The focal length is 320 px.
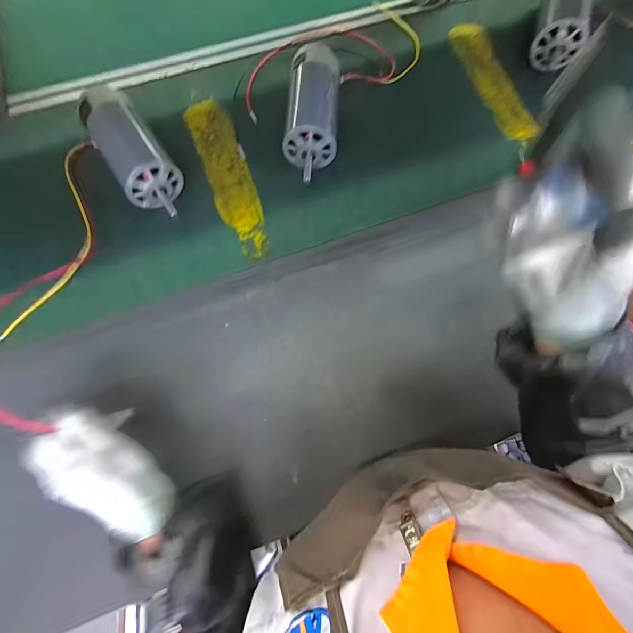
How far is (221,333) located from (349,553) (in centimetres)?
30.4

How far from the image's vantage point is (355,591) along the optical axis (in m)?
0.199

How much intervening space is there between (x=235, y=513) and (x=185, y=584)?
3.59 inches

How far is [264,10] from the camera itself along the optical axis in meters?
0.721

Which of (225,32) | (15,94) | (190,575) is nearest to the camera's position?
(190,575)

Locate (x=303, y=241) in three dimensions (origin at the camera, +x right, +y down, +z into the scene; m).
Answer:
(-0.020, -0.113, 0.482)

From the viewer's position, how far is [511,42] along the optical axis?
0.657 metres

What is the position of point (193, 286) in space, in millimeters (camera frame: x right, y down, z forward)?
(-174, -43, 455)

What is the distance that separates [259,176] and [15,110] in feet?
1.433

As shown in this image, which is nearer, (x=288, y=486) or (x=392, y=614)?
(x=392, y=614)

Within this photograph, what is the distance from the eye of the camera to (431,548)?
19.4 cm

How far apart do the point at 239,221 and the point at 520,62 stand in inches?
26.57

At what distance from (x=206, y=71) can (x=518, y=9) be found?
2.015ft

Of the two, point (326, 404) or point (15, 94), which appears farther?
point (15, 94)

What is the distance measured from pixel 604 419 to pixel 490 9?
79.8 cm

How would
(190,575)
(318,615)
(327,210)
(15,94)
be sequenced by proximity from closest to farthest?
1. (318,615)
2. (190,575)
3. (327,210)
4. (15,94)

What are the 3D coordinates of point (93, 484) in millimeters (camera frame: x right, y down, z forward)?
(-198, 150, 286)

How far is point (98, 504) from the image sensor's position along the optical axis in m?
0.283

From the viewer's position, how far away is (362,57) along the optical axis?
1.908 ft

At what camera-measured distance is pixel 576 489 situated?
0.217 meters

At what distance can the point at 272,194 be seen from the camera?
0.510 meters

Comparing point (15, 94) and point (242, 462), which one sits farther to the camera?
point (15, 94)

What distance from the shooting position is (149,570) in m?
0.282
